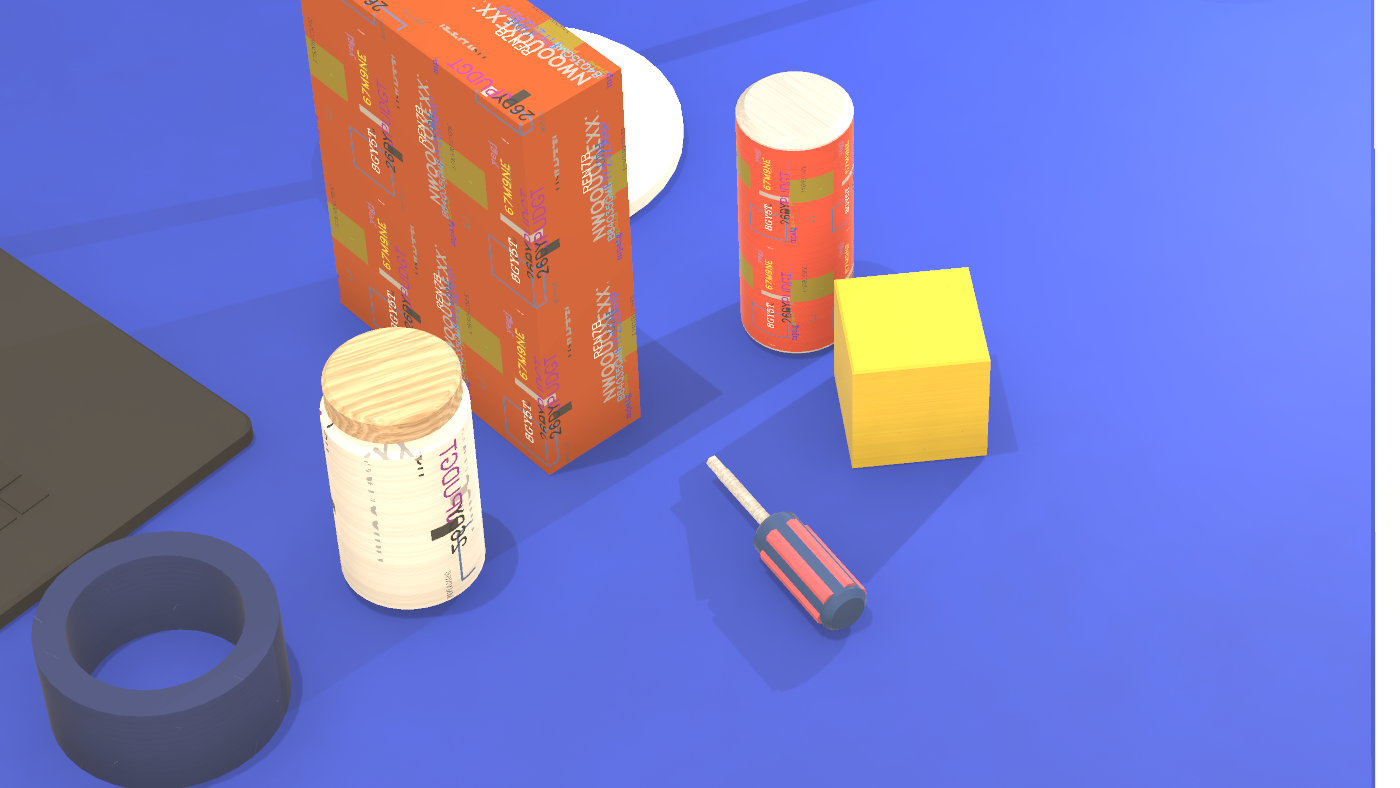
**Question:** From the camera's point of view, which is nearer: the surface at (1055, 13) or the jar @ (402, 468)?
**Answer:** the jar @ (402, 468)

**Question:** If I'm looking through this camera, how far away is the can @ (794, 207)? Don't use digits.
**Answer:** one hundred sixty-six centimetres

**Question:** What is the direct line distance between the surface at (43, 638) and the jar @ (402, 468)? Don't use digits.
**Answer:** seventeen centimetres

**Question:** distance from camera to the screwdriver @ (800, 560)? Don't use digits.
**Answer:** one hundred sixty centimetres

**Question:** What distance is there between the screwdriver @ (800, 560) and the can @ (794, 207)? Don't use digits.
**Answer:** seventeen centimetres

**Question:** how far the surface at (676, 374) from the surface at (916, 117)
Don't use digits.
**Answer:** twenty-two centimetres

